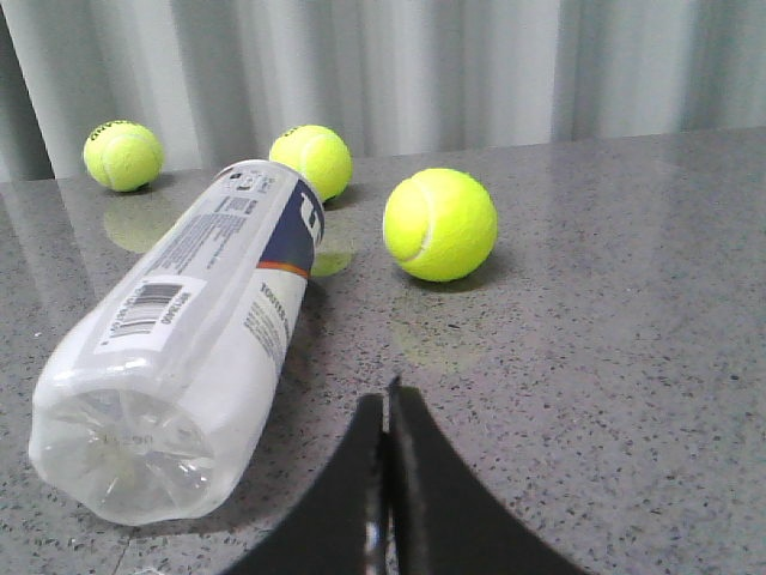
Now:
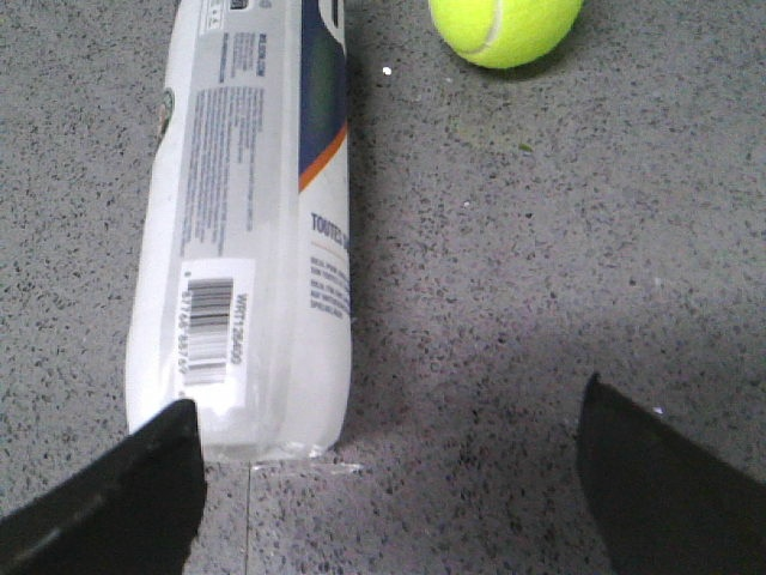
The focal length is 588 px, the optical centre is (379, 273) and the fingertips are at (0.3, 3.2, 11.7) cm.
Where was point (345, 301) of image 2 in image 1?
[276, 354]
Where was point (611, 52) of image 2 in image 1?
[522, 281]
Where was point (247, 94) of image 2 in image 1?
[233, 217]
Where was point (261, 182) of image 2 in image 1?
[228, 251]
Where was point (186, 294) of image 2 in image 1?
[139, 289]
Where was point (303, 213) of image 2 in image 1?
[256, 278]
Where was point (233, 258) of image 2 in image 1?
[188, 276]
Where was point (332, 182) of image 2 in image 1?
[285, 281]
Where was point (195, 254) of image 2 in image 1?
[157, 273]
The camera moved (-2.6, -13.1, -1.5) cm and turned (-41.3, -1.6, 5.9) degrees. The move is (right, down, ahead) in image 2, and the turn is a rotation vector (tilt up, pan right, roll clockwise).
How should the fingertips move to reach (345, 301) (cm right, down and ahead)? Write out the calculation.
Match in image 1: (276, 354)
Lens distortion: small
With the camera's turn undone = (276, 354) rotated by (41.3, 1.6, -5.9) degrees = (262, -101)
Disparity in y = -101 - 301 = -402 px
Pixels from centre = -101 - 273 = -374 px
Depth = (focal length · move down - pixels from centre · move ahead) / disparity = (588 · (-13.1) - (-374) · (-1.5)) / (-402) = (-7702.8 - 561) / (-402) = -8263.8 / (-402) = 20.6 cm
Right of the camera = (x - centre x) · depth / focal length = (345 - 379) · 20.6 / 588 = -1.2 cm
Down from the camera = (y - centre y) · depth / focal length = (301 - 273) · 20.6 / 588 = 1.0 cm
Offset = (right, down, depth) - fingertips = (-1.2, 1.0, 20.6) - (0.3, 3.2, 11.7) = (-1.5, -2.2, 8.9) cm
If I closed now, would that point be between the fingertips? no
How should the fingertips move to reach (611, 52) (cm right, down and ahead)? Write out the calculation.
Match in image 1: (522, 281)
Lens distortion: small
With the camera's turn undone = (522, 281) rotated by (41.3, 1.6, -5.9) degrees = (563, -256)
Disparity in y = -256 - 52 = -308 px
Pixels from centre = -256 - 273 = -529 px
Depth = (focal length · move down - pixels from centre · move ahead) / disparity = (588 · (-13.1) - (-529) · (-1.5)) / (-308) = (-7702.8 - 793.5) / (-308) = -8496.3 / (-308) = 27.6 cm
Right of the camera = (x - centre x) · depth / focal length = (611 - 379) · 27.6 / 588 = 10.9 cm
Down from the camera = (y - centre y) · depth / focal length = (52 - 273) · 27.6 / 588 = -10.4 cm
Offset = (right, down, depth) - fingertips = (10.9, -10.4, 27.6) - (0.3, 3.2, 11.7) = (10.6, -13.6, 15.9) cm
If I closed now, would that point be between the fingertips? no
